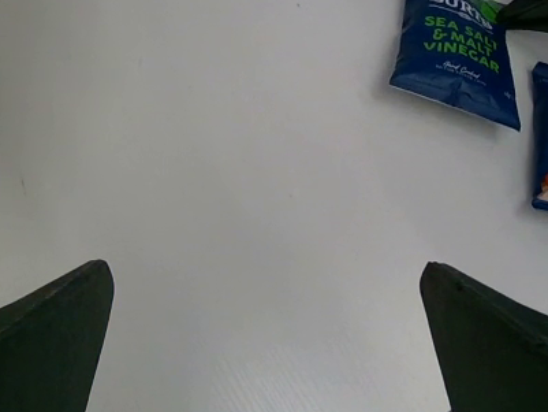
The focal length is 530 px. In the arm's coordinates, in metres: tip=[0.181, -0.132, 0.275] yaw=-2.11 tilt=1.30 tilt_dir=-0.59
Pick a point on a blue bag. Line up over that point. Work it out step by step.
Blue bag: pixel (453, 62)
Where the gripper would land: (200, 382)
Gap right in the picture ≈ 0.222 m
Gap up in the picture ≈ 0.302 m
Picture right, in the arm's axes = (cos(yaw), sin(yaw)) = (cos(-2.11), sin(-2.11)) = (-0.513, -0.858)
Picture up, in the arm's axes = (-sin(yaw), cos(yaw)) = (0.858, -0.513)
Move = gap right * picture right + gap up * picture up = 0.222 * (-0.513, -0.858) + 0.302 * (0.858, -0.513) = (0.145, -0.345) m
Goal = tip + move = (0.181, -0.132) + (0.145, -0.345) = (0.326, -0.477) m
Length of the move = sqrt(0.145^2 + (-0.345)^2) = 0.374 m
Lined up already (within 0.02 m)? 0.374 >= 0.02, so no
